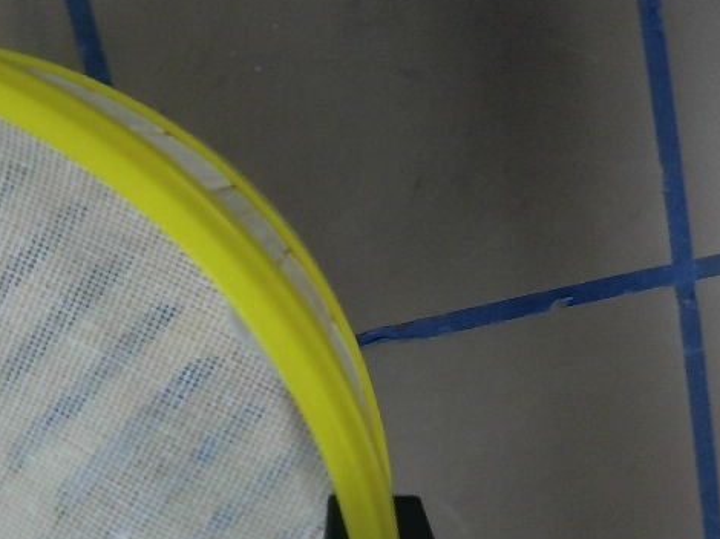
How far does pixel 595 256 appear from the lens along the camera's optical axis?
0.335 metres

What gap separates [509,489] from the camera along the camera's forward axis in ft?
1.158

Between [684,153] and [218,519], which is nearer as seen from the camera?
[218,519]

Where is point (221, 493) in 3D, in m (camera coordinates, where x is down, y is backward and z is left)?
(0.049, -0.152, 0.030)

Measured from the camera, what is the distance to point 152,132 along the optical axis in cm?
12.3

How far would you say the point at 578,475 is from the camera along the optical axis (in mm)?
355

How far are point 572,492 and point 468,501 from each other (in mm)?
52

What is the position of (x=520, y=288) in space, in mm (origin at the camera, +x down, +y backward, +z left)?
(9, -334, -74)

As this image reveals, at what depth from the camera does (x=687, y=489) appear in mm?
361

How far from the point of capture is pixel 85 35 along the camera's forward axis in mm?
296

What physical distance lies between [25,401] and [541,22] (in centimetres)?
26.0

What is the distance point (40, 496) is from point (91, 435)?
1.9 centimetres

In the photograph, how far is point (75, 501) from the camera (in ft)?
0.501

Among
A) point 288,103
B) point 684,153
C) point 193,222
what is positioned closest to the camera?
point 193,222

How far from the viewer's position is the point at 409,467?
0.346 meters

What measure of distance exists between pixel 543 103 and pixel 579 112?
0.017 metres

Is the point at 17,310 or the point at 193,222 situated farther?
the point at 17,310

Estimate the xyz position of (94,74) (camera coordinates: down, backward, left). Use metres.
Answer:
(-0.083, -0.300, 0.113)

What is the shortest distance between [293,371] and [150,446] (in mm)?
53

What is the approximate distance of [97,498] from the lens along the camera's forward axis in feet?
0.500

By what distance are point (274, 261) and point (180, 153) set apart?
1.01 inches

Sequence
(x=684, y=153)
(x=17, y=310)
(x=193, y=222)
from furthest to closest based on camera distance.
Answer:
(x=684, y=153)
(x=17, y=310)
(x=193, y=222)

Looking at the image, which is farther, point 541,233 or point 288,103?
point 541,233
